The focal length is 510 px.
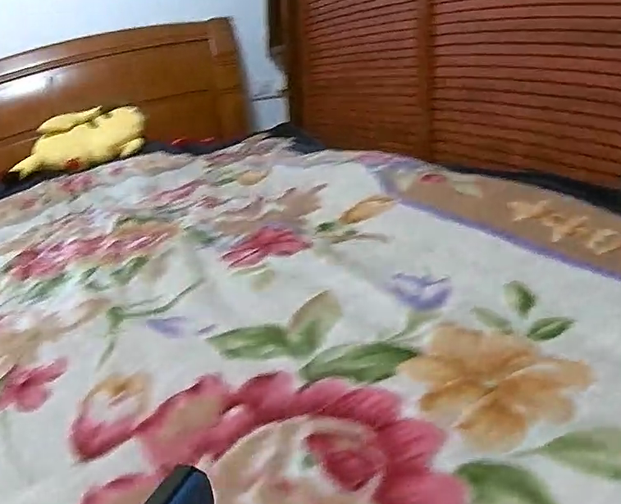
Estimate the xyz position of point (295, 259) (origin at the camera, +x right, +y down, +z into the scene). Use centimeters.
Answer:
(-1.8, 0.9, 61.1)

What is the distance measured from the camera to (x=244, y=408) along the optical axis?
364 mm

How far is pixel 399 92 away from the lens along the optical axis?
112.1 centimetres

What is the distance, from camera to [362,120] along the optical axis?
4.241ft

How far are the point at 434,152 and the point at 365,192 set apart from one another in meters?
0.36

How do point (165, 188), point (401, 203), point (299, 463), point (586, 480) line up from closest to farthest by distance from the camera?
point (586, 480)
point (299, 463)
point (401, 203)
point (165, 188)

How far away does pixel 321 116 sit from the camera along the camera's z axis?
4.880 feet

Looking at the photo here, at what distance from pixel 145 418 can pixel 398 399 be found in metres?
0.20

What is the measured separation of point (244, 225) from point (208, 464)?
1.608ft

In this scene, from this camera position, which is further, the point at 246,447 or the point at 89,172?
the point at 89,172

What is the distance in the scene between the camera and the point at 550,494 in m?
0.24

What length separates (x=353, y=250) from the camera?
61.1 cm

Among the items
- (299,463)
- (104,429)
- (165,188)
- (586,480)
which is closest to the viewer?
(586,480)

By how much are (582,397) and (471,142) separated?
0.73 meters

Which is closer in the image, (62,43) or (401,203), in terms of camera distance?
(401,203)

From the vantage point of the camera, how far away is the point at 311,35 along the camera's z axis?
4.769 feet

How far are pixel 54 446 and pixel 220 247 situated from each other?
1.290ft

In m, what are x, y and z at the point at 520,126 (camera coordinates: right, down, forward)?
(0.361, -0.234, 0.830)

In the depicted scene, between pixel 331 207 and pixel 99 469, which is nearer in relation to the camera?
pixel 99 469

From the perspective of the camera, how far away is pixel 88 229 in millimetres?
933

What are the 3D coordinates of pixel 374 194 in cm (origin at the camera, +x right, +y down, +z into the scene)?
(9.4, -8.6, 75.3)

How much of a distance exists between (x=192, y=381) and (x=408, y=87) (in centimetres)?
89.1

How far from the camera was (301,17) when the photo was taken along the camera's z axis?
1.49m
